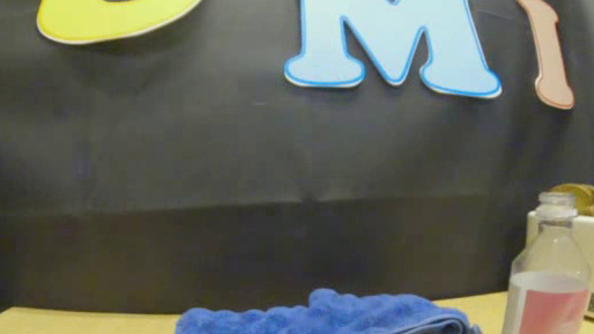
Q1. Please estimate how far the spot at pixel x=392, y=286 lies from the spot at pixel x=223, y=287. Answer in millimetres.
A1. Approximately 268mm.

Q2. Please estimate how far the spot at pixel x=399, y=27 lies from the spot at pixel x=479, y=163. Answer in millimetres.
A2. Approximately 292mm.

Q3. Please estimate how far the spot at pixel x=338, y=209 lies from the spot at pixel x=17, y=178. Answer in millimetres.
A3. Approximately 510mm.

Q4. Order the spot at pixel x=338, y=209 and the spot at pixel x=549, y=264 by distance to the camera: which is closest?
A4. The spot at pixel x=549, y=264.

